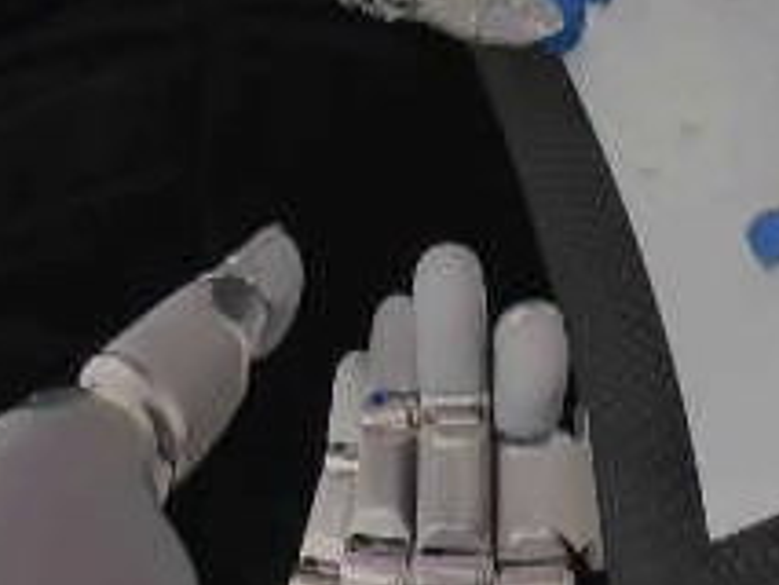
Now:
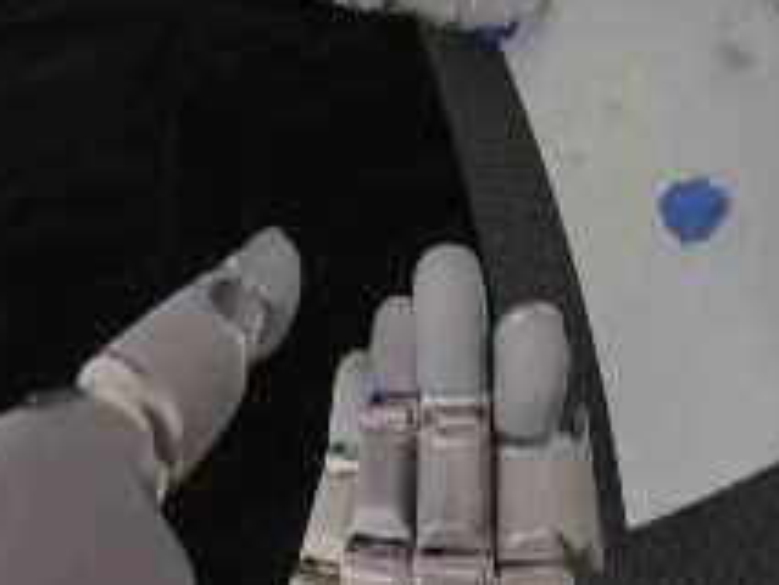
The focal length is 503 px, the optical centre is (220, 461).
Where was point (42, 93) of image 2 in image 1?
[75, 114]
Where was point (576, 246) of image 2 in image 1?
[650, 263]
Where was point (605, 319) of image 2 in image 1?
[683, 336]
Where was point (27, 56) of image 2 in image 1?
[57, 78]
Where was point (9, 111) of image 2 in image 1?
[42, 134]
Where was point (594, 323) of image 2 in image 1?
[670, 338]
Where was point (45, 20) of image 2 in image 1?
[74, 41]
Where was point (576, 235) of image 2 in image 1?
[650, 252]
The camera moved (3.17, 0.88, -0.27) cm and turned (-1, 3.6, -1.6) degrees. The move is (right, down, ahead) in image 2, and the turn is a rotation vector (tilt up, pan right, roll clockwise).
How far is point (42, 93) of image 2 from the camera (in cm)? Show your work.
In image 1: (75, 114)
Lens distortion: too large to triangulate
Depth ≈ 106.9 cm
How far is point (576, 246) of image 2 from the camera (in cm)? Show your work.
In image 1: (650, 263)
Lens distortion: too large to triangulate
Depth ≈ 21.9 cm
